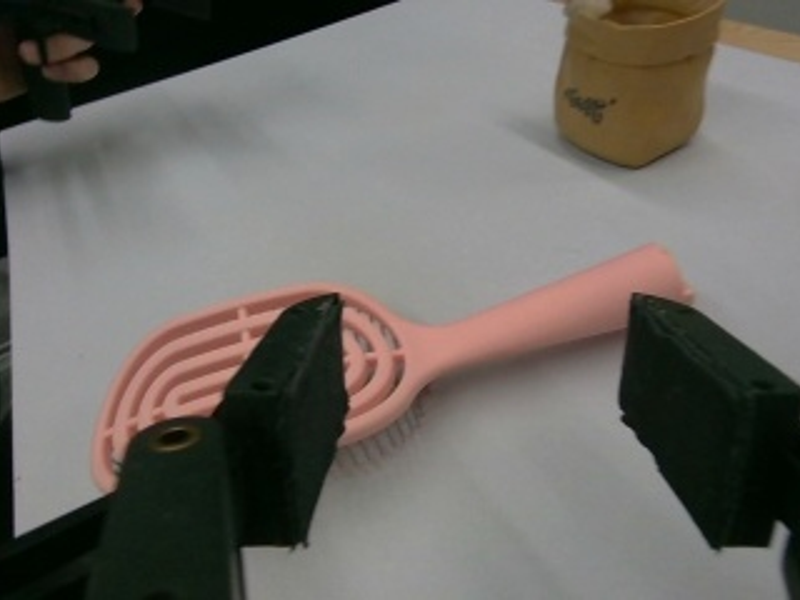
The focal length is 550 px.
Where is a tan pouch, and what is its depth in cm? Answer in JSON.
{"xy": [638, 51], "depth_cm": 26.3}
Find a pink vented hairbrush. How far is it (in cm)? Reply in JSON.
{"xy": [403, 353], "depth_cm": 19.7}
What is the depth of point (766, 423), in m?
0.068
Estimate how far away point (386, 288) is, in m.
0.262
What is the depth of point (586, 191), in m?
0.296
